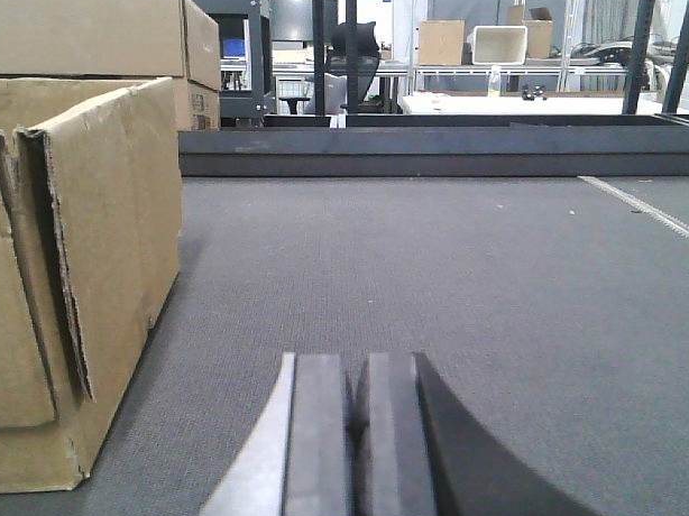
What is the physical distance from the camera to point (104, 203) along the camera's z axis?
324mm

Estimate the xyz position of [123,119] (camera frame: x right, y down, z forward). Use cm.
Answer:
(-14.5, -9.1, 36.5)

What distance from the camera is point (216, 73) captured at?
106.7cm

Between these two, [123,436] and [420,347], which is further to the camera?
[420,347]

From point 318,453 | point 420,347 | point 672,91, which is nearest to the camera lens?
point 318,453

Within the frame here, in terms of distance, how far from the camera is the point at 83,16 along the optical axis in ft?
2.824

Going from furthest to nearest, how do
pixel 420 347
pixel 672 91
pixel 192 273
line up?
pixel 672 91 → pixel 192 273 → pixel 420 347

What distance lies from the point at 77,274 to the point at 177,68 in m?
0.712

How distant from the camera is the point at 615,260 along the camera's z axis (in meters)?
0.608

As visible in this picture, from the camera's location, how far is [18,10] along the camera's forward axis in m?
0.852

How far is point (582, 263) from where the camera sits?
60.2 centimetres

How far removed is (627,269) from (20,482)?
55.8cm

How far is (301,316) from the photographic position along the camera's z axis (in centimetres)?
48.8

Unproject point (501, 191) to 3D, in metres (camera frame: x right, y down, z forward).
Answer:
(0.244, -0.105, 0.865)

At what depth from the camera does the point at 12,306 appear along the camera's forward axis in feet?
0.843

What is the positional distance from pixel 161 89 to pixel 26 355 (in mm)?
268

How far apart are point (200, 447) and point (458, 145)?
28.06 inches

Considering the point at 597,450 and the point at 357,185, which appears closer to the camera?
the point at 597,450

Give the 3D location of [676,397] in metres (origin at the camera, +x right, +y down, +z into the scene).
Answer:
(0.225, 0.095, 0.382)

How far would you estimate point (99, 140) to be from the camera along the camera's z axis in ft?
1.023

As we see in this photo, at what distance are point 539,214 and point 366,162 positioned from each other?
0.308 metres

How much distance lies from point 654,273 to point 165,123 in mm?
501

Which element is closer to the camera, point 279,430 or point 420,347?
point 279,430
